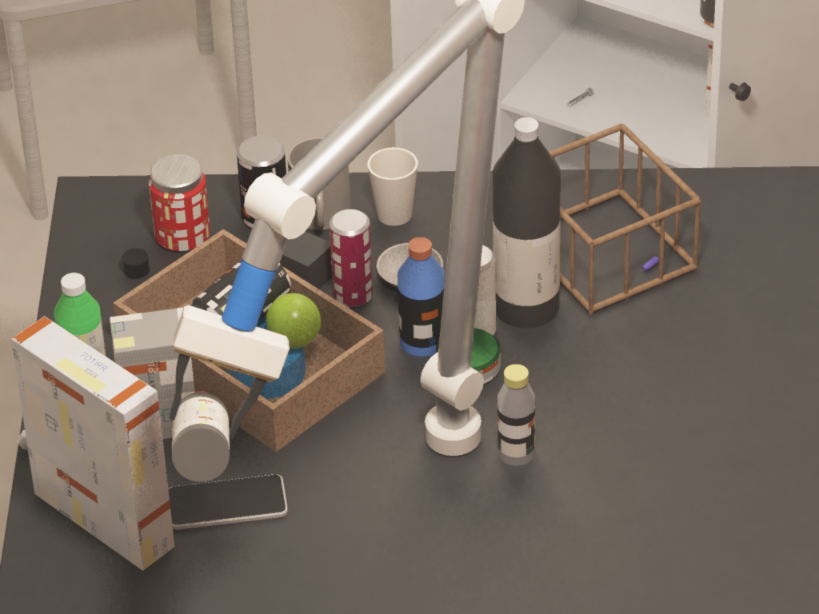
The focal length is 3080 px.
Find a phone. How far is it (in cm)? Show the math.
Position in the image: (227, 501)
Opposite edges: (171, 508), (285, 494)
Span in the image = √((285 − 171)² + (508 − 494)²) = 115 px
Actual span ≈ 14.4 cm
Depth = focal length × actual span ÷ span in the image = 3080 × 14.4 ÷ 115 = 385.7 cm
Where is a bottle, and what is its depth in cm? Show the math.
Position in the image: (201, 437)
Opposite edges: (172, 436), (229, 436)
Span in the image = 229 − 172 = 57 px
Actual span ≈ 6.3 cm
Depth = focal length × actual span ÷ span in the image = 3080 × 6.3 ÷ 57 = 340.4 cm
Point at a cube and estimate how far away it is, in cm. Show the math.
Position in the image: (309, 259)
Opposite edges: (299, 276), (322, 239)
Span in the image = √((322 − 299)² + (276 − 239)²) = 44 px
Actual span ≈ 6.1 cm
Depth = focal length × actual span ÷ span in the image = 3080 × 6.1 ÷ 44 = 427.0 cm
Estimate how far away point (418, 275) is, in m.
3.978
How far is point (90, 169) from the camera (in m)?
5.491
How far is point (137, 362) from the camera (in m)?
3.861
